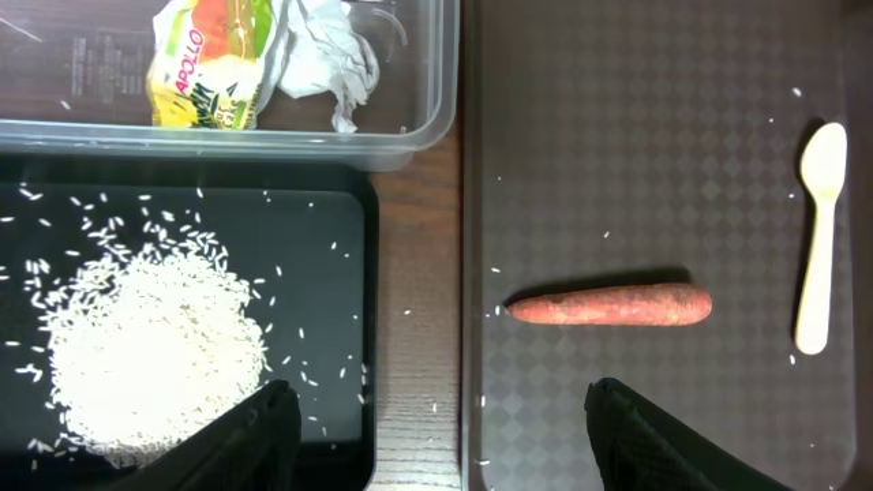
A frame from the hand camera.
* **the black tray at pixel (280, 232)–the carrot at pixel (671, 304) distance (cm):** 24.5
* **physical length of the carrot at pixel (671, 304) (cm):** 12.6
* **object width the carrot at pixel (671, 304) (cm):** 2.2
